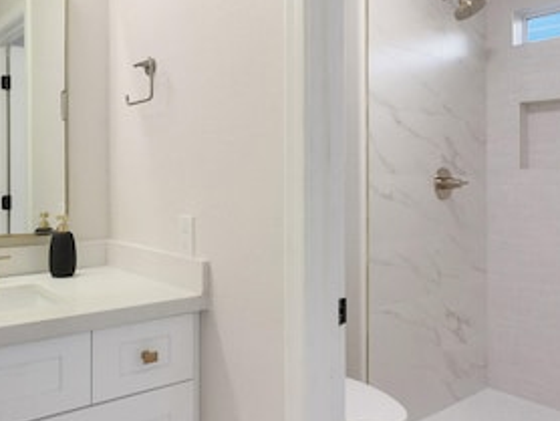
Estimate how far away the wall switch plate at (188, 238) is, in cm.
152.2
